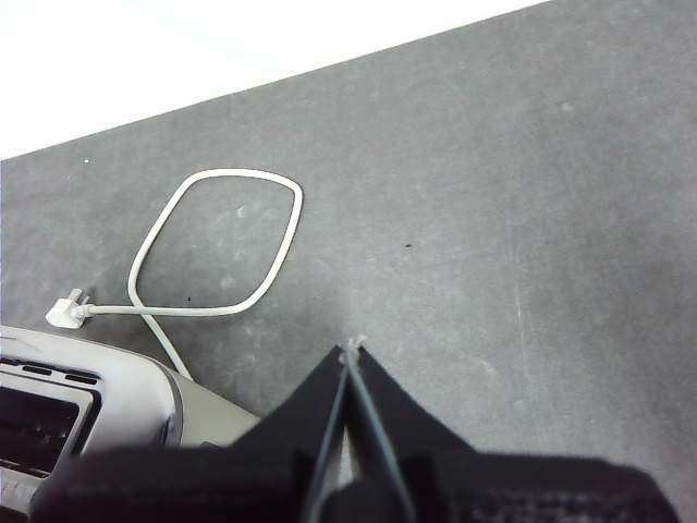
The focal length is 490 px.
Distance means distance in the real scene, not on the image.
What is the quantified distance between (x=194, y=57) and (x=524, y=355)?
1.666ft

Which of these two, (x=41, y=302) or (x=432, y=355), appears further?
(x=41, y=302)

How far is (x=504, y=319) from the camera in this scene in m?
0.407

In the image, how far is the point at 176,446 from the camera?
0.773ft

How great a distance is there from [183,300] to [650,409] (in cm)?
41.8

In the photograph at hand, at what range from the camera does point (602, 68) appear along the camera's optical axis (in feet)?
1.676

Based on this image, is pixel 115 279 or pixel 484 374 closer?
pixel 484 374

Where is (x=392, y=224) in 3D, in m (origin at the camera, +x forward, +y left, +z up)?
(0.480, -0.035, 0.034)

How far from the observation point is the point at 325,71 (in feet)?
2.026

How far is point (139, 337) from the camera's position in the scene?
0.494 metres

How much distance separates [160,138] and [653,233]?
55.8cm

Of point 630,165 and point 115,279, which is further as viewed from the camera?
point 115,279

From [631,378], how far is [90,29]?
643 millimetres

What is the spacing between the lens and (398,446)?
0.266 ft

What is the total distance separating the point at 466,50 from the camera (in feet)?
1.883

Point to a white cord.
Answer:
(218, 245)

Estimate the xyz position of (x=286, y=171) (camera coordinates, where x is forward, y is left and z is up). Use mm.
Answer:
(549, 79, 99)

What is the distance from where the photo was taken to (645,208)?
42.5cm
